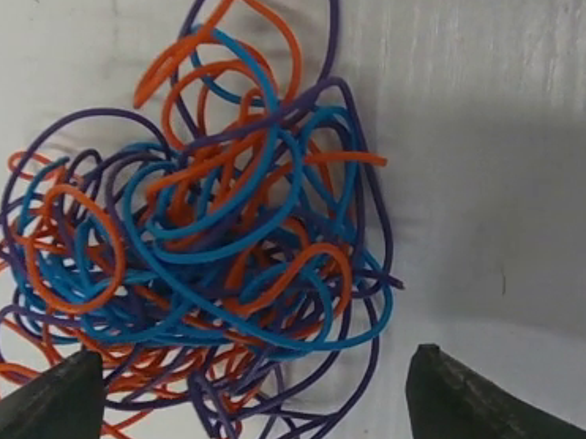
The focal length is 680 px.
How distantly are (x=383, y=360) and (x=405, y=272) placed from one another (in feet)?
0.08

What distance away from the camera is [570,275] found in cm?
14.4

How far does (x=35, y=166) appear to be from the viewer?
21.6cm

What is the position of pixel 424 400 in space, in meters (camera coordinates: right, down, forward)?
(0.026, 0.036, 0.135)

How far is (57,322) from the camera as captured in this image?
0.16m

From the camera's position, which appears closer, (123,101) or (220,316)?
(220,316)

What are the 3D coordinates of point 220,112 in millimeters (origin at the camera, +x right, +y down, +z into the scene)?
(-19, -27, 175)

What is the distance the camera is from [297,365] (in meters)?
0.18

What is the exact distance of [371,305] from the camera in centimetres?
16.6

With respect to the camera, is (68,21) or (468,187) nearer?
(468,187)

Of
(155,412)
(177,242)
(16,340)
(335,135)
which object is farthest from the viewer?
(16,340)

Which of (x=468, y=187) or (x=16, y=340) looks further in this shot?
(x=16, y=340)

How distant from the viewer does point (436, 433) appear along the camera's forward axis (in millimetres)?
125

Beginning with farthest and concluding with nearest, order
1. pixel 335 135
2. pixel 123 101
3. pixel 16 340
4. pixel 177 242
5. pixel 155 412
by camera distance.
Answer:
pixel 16 340
pixel 155 412
pixel 123 101
pixel 335 135
pixel 177 242

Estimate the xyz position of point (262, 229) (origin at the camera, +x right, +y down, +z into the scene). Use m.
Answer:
(-0.007, 0.002, 0.138)

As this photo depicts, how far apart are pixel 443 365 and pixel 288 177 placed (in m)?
0.05

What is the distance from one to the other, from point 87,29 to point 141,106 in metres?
0.03

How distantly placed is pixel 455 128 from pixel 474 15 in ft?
0.07

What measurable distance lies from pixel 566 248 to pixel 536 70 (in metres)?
0.04

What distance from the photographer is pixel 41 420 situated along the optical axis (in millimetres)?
102

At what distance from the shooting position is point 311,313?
154 mm

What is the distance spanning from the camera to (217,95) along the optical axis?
17.5 cm
